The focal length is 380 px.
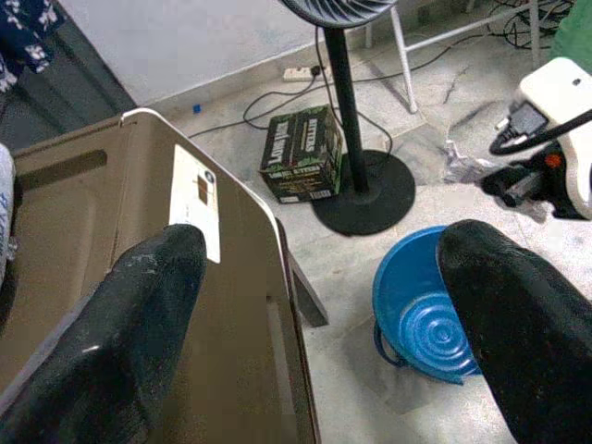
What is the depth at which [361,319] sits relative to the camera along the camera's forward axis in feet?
2.85

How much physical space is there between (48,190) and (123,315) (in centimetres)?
29.3

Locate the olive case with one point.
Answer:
(239, 305)

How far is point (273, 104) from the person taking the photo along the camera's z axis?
1.29 meters

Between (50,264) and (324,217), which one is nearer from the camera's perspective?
(50,264)

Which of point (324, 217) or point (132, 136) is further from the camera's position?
point (324, 217)

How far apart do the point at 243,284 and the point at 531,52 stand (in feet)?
4.12

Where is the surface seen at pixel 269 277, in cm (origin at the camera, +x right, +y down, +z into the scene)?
(-2.8, 5.3, 36.6)

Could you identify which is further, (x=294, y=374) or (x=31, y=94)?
(x=31, y=94)

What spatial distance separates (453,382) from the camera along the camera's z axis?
1.835 feet

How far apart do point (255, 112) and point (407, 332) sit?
0.87 meters

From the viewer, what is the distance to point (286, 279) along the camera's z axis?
1.338 ft

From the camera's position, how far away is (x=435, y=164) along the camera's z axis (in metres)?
1.02

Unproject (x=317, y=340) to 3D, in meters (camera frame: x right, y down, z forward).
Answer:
(0.044, 0.272, 0.873)

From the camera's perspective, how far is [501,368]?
75mm

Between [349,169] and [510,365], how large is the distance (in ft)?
3.30

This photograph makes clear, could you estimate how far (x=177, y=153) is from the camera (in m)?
0.31

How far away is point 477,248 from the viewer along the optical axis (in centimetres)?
8.6
